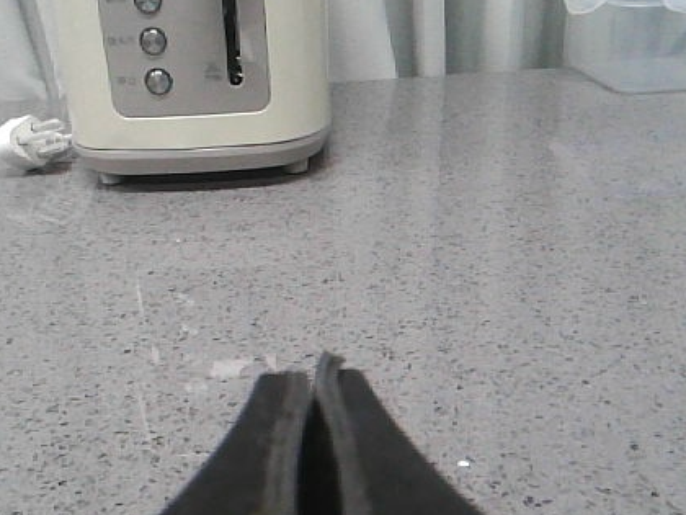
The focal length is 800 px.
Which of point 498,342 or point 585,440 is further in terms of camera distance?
point 498,342

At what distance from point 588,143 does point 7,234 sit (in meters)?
0.341

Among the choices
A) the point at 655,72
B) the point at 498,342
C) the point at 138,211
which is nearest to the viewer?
the point at 498,342

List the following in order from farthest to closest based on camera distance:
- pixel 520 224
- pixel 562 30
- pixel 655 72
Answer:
pixel 562 30
pixel 655 72
pixel 520 224

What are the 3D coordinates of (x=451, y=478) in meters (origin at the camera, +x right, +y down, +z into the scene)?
(0.031, 0.062, 0.231)

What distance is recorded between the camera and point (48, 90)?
2.162 feet

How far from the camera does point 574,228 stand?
0.383 metres

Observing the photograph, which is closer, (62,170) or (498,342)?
(498,342)

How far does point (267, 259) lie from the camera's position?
36.2 cm

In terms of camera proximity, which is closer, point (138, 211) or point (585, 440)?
point (585, 440)

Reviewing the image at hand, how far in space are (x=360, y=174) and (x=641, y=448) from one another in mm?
257

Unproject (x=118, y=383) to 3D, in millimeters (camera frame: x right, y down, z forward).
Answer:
(-78, 43, 275)

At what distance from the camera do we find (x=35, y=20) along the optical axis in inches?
25.02

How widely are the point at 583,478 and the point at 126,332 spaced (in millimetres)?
173

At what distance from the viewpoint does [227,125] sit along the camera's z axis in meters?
0.423

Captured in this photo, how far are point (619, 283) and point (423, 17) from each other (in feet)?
1.327

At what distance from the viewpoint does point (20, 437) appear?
0.250 m

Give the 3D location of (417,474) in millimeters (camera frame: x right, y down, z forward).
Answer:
(8, 23, 87)

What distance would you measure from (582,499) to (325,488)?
0.147 metres

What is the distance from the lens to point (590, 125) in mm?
532

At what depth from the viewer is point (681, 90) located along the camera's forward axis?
59.6 cm

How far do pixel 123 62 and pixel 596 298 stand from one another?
25.8 centimetres

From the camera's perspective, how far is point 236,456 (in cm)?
9.1
